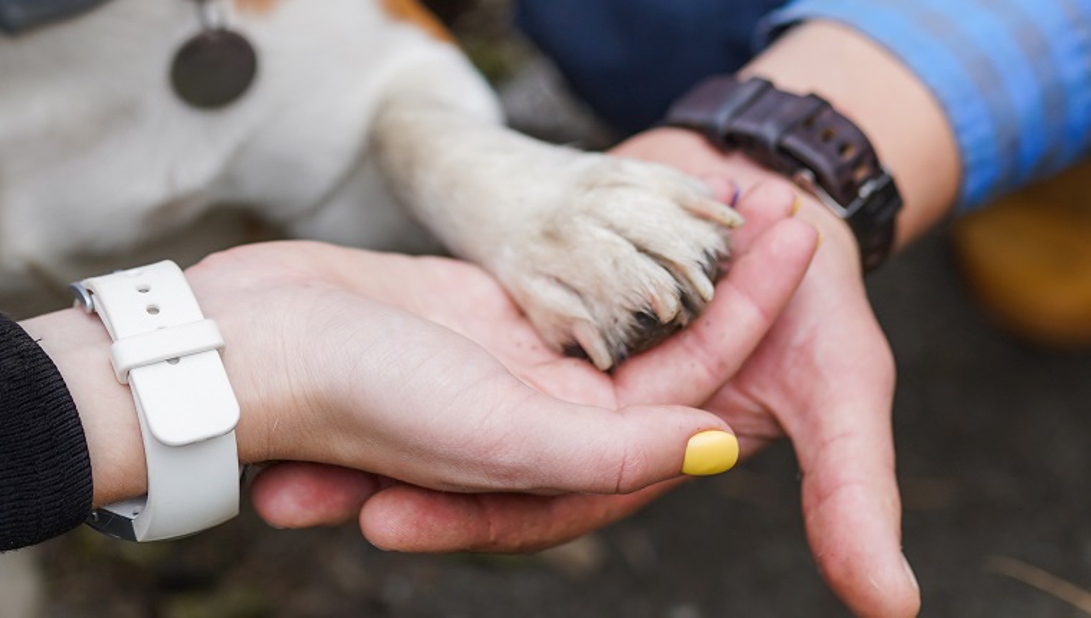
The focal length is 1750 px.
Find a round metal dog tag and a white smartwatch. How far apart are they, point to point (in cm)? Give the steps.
Round metal dog tag: at (213, 68), depth ≈ 49.5 cm
White smartwatch: at (170, 403), depth ≈ 39.7 cm
Offset in the image plane ≈ 9.0 cm
Depth offset = 49.5 - 39.7 = 9.8 cm
Distance = sqrt(offset in the image plane^2 + depth offset^2) = sqrt(9.0^2 + 9.8^2) = 13.3 cm
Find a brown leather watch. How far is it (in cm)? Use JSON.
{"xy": [800, 150], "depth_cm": 49.0}
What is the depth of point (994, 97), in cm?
52.9
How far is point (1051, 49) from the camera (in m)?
0.536
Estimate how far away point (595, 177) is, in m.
0.470
